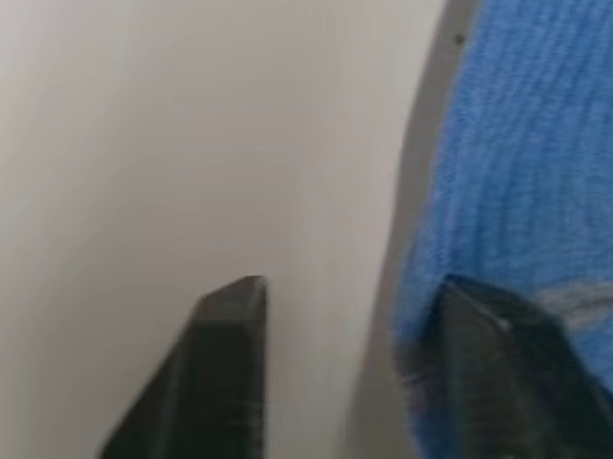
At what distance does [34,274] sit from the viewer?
4.09 inches

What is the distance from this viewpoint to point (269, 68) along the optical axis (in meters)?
0.114

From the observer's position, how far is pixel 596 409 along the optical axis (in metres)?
0.066

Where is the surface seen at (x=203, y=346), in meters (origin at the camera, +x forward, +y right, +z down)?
(0.075, -0.011, 0.013)

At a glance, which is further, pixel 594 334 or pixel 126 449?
pixel 594 334

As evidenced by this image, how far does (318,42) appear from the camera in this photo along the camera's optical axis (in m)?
0.116

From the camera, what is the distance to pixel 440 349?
0.098 metres

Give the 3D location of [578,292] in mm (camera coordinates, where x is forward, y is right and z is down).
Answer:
(98, 39, 9)

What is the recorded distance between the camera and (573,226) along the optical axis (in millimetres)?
101

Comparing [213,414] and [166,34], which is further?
[166,34]

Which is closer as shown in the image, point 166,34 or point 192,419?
point 192,419

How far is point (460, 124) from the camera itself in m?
0.101

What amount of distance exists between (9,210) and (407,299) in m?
0.063

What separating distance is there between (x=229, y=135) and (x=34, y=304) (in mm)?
40

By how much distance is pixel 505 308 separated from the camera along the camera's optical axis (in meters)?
0.079

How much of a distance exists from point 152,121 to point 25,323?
0.037 m

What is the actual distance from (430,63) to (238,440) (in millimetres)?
75

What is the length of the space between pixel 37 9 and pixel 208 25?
29 millimetres

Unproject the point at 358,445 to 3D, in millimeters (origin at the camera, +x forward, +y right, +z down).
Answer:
(100, 8, 32)

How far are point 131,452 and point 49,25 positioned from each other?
0.257 ft

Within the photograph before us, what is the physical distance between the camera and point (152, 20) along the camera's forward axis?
11.5cm
